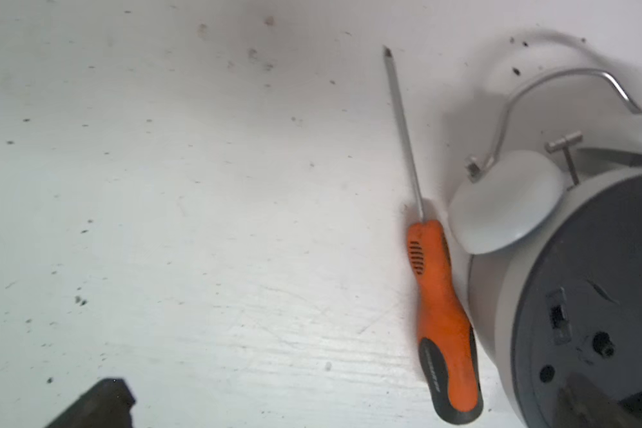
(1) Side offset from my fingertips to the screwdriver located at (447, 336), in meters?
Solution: Right 0.04 meters
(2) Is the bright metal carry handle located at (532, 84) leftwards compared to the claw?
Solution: No
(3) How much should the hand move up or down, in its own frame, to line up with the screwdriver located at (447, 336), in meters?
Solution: Down 0.06 meters
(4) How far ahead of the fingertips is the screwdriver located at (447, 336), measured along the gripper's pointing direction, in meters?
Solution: 0.07 meters
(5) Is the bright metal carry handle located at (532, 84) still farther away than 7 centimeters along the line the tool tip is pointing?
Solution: Yes
